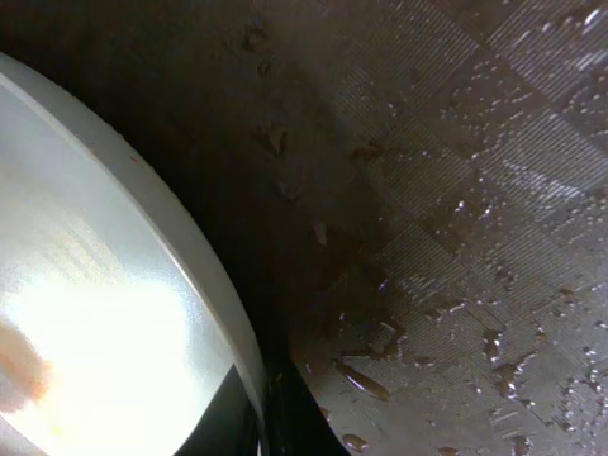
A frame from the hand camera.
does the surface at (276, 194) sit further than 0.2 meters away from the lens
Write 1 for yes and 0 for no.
0
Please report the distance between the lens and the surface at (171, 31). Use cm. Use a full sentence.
From where the picture was taken, the surface at (171, 31) is about 7.5 centimeters away.
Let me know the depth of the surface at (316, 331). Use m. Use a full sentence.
Along the camera's viewing axis, the surface at (316, 331) is 0.092 meters out.
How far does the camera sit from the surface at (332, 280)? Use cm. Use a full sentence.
From the viewpoint of this photo, the surface at (332, 280) is 8.5 centimeters away.
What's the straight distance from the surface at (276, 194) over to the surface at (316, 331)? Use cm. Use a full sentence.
The distance of the surface at (276, 194) from the surface at (316, 331) is about 3.2 centimeters.
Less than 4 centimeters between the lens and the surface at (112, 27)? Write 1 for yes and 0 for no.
0
